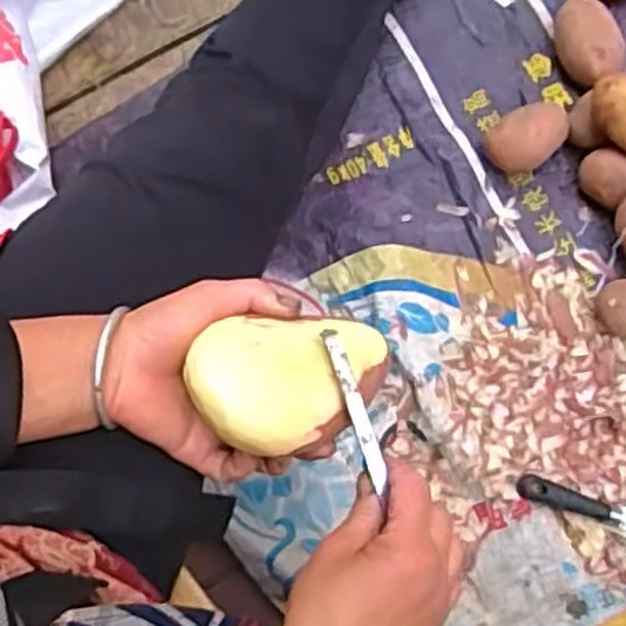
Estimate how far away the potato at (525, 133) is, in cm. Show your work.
Opposite edges: (494, 165), (562, 106)
Actual span: about 8.9 cm
Apparent span = sqrt((562 - 494)^2 + (165 - 106)^2) = 90 px
Focal length: about 820 px
Depth = focal length * actual span / apparent span = 820 * 8.9 / 90 = 81.1 cm
